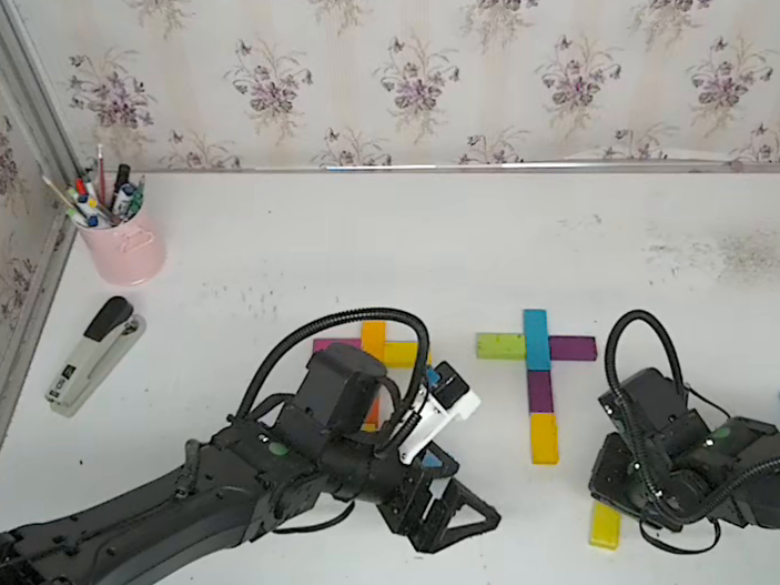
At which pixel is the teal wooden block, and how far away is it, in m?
(535, 323), 1.057 m
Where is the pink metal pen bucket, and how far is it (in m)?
(133, 251), 1.047 m
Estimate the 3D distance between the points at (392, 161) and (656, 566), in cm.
69.3
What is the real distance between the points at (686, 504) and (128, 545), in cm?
43.4
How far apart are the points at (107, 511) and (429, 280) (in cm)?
64.0
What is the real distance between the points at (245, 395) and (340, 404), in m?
0.08
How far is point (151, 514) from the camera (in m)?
0.52
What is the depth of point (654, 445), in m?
0.71
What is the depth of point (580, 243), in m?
1.17
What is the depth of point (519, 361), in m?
1.03
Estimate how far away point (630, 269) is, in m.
1.13
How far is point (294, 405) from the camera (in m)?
0.67
